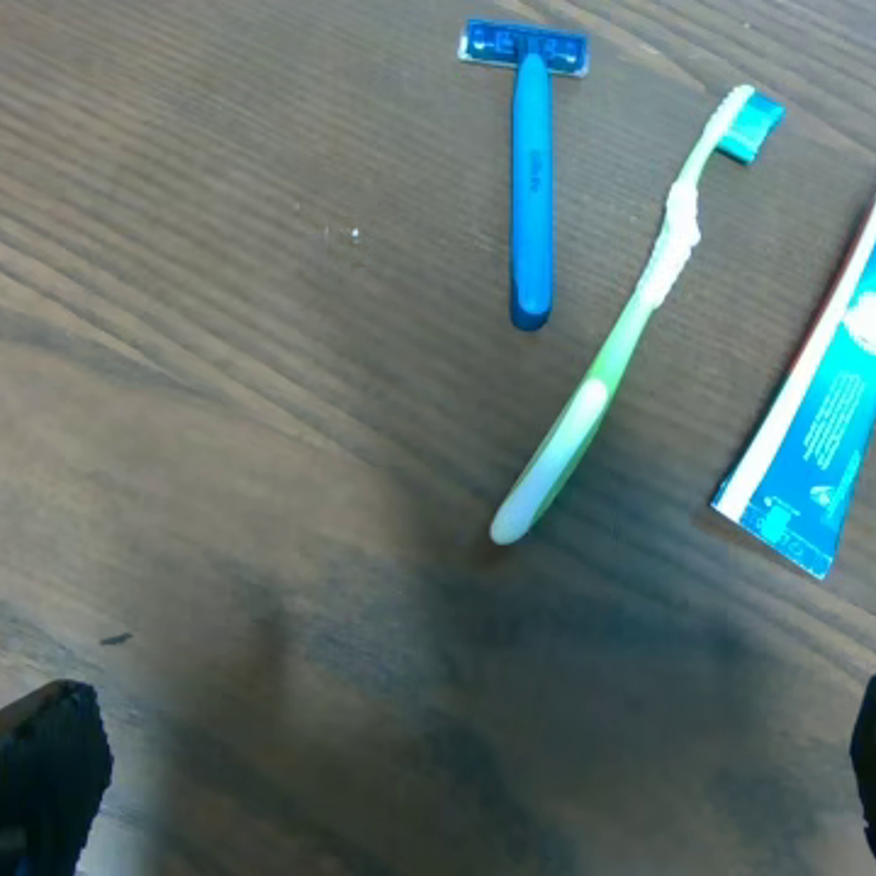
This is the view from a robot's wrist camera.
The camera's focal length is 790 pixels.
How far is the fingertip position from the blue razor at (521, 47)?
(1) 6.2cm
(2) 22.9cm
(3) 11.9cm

(2) 22.9cm

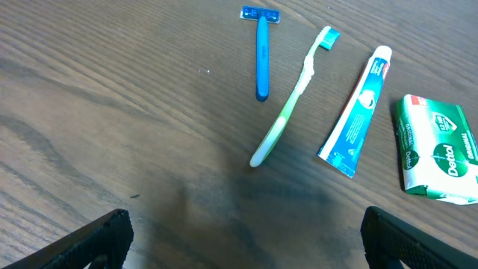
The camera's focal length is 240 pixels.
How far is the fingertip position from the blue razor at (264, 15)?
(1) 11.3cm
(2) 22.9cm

(2) 22.9cm

